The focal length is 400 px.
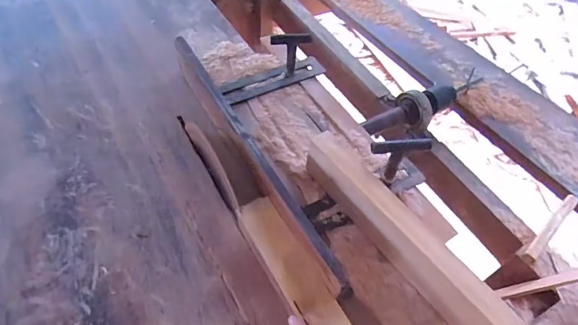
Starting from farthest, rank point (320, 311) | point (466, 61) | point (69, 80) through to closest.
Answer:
point (466, 61) > point (69, 80) > point (320, 311)

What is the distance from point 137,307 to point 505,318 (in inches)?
19.79

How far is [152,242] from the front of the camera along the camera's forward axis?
64.3cm

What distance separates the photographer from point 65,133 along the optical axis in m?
0.76

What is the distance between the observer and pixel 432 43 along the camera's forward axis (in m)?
1.13

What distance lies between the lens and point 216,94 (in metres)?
0.72

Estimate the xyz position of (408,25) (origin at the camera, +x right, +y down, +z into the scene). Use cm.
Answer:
(34.6, -39.6, 115.8)

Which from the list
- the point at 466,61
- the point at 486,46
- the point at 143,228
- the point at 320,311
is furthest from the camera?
the point at 486,46

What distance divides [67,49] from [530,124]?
3.506 feet

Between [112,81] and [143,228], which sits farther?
[112,81]

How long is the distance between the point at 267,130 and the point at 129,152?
0.853 feet

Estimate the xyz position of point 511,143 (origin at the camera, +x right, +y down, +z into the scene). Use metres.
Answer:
(0.504, -0.043, 0.907)

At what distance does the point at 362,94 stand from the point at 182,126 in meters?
0.48

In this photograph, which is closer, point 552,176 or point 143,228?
point 143,228

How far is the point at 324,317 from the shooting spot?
54.9 centimetres

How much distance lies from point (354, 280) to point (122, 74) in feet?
2.09

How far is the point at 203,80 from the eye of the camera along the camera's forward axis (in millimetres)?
784

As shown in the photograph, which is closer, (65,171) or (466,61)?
(65,171)

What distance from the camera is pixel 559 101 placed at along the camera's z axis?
1730mm

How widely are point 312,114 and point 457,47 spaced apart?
1.841 feet

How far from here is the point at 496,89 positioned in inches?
39.60

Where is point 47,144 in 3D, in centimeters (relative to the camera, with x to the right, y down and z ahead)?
(-44.8, -3.3, 74.2)

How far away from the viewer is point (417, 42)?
112.5 cm
